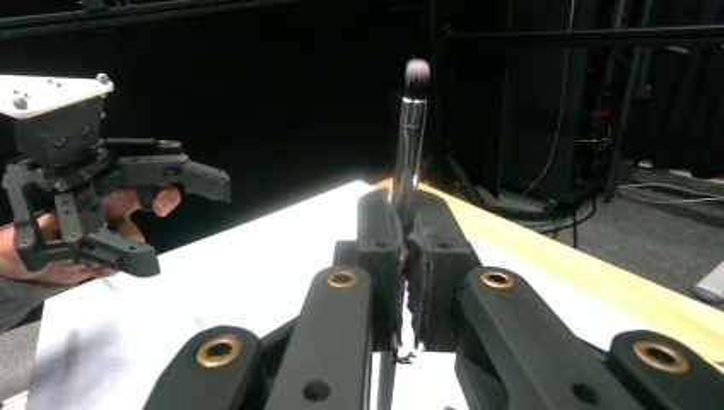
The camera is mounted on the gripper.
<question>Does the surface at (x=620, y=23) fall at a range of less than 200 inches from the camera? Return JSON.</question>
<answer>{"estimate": true}</answer>
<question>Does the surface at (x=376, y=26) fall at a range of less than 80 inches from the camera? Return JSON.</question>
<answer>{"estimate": true}</answer>
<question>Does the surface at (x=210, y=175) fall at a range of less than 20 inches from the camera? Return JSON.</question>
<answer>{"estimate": true}</answer>
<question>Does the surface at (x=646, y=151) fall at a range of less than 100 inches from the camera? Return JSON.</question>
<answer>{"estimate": true}</answer>
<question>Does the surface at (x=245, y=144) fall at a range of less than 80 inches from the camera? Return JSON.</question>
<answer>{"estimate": true}</answer>
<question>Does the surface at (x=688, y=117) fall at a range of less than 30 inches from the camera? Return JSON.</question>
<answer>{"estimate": false}</answer>
